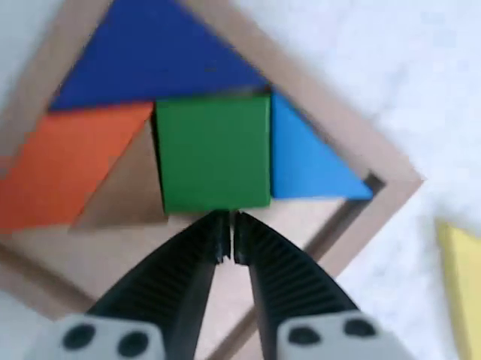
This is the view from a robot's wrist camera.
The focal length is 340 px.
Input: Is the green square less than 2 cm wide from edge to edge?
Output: Nope
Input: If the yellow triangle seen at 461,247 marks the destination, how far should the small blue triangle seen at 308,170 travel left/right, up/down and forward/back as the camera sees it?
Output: 6.2 cm right, 3.0 cm down, 0.9 cm forward
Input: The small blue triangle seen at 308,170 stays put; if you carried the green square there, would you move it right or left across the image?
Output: Right
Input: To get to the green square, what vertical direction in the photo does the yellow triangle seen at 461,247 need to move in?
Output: Up
